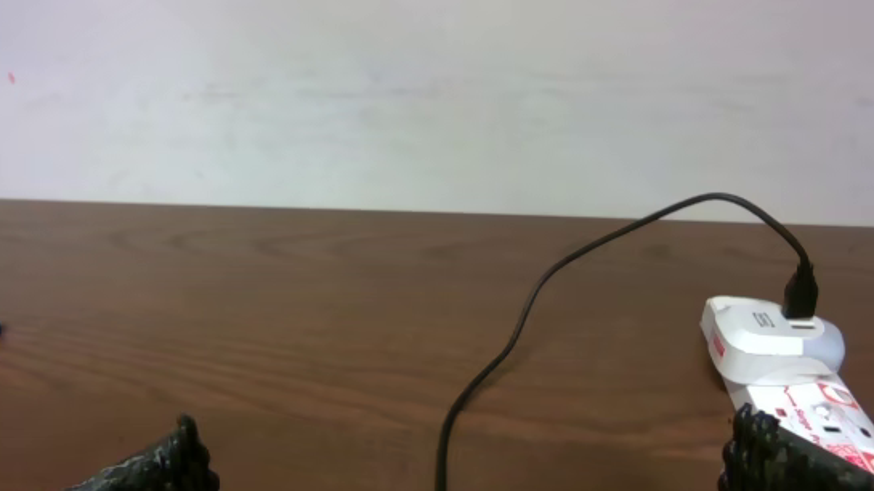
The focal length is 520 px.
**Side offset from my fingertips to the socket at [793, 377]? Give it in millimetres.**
198 millimetres right

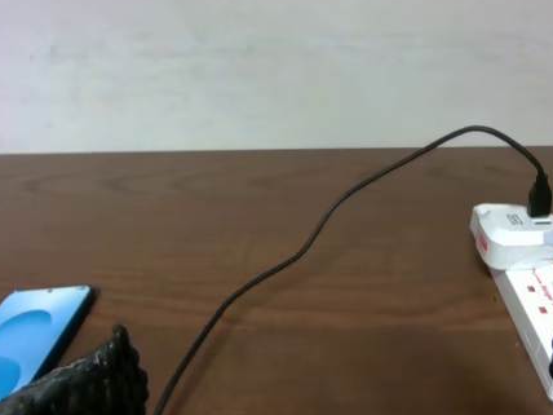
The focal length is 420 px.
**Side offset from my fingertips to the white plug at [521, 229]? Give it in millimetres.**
143 millimetres right

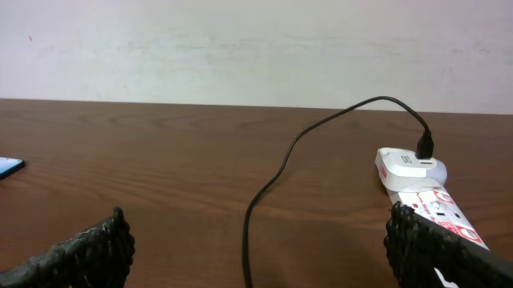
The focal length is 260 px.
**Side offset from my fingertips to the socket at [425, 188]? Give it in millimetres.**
202 millimetres right

